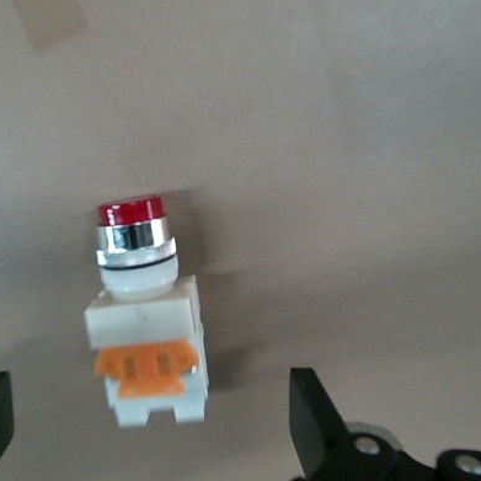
From the wrist camera view, how far is the red cap from the fingertips?
59 millimetres.
